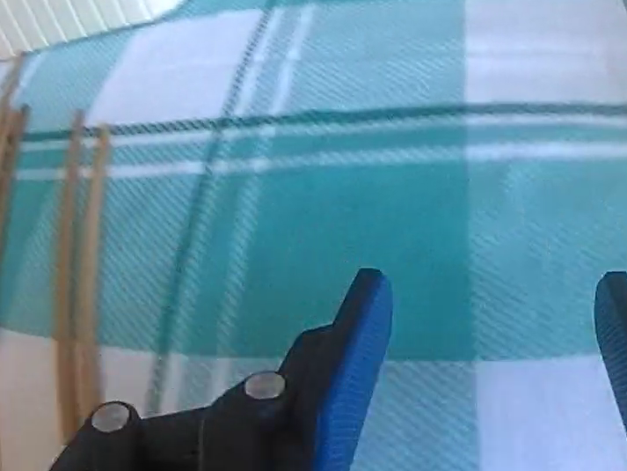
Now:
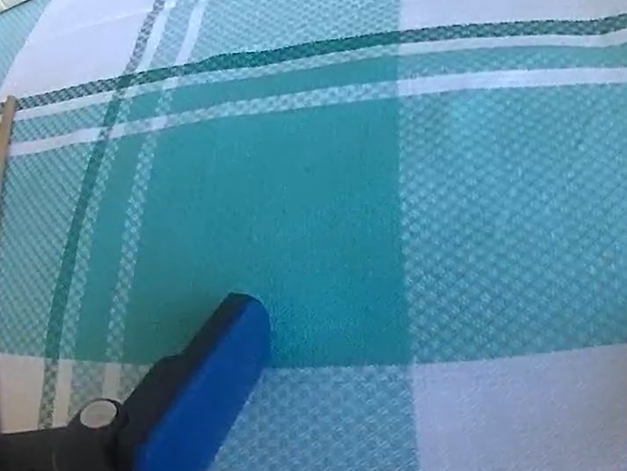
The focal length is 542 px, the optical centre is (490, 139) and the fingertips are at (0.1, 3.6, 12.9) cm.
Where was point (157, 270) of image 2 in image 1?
[264, 285]
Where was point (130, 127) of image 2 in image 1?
[232, 164]
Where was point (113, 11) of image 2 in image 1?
[202, 57]
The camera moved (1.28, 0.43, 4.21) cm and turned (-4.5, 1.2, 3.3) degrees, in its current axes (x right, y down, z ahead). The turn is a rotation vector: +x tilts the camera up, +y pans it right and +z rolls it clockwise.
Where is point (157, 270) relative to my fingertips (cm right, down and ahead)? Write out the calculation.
In image 1: (264, 285)
Lens distortion: too large to triangulate
Estimated depth: about 11.6 cm
Right of the camera: about -8.5 cm
Down from the camera: about 3.3 cm
Offset = (right, down, depth) - fingertips = (-8.5, 3.3, 11.6) - (0.1, 3.6, 12.9) = (-8.6, -0.3, -1.3) cm
Between the fingers? no
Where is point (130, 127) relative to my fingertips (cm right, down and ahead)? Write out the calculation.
In image 1: (232, 164)
Lens distortion: too large to triangulate
Estimated depth: about 14.4 cm
Right of the camera: about -11.4 cm
Down from the camera: about -0.4 cm
Offset = (right, down, depth) - fingertips = (-11.4, -0.4, 14.4) - (0.1, 3.6, 12.9) = (-11.5, -4.0, 1.5) cm
Between the fingers? no
